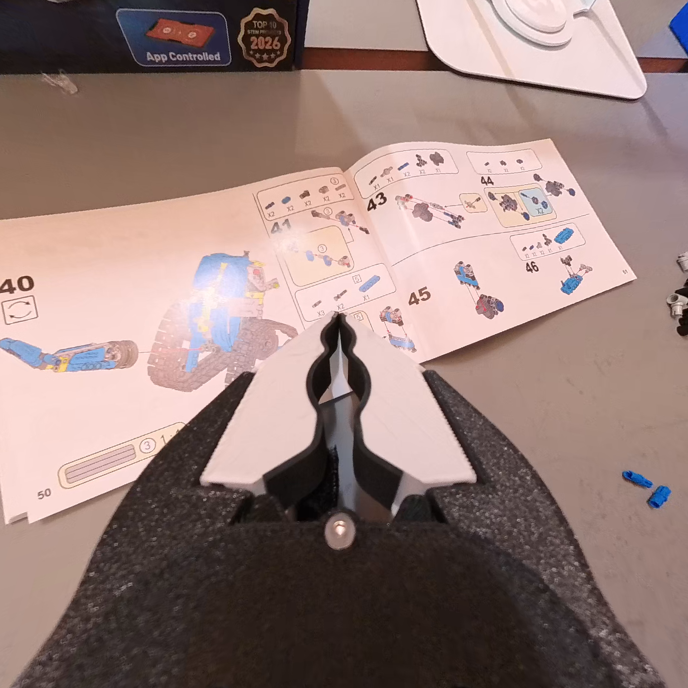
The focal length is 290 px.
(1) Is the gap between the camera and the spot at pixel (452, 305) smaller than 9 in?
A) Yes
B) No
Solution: A
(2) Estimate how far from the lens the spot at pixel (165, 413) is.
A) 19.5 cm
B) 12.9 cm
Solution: B
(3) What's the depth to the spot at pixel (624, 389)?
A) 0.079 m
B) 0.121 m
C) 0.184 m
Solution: C
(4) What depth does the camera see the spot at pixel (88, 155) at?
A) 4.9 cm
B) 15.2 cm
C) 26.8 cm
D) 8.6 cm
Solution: B
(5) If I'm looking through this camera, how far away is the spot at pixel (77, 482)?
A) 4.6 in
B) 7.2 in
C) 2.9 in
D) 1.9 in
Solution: A
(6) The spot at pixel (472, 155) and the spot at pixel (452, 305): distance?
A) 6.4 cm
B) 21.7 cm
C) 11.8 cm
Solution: C
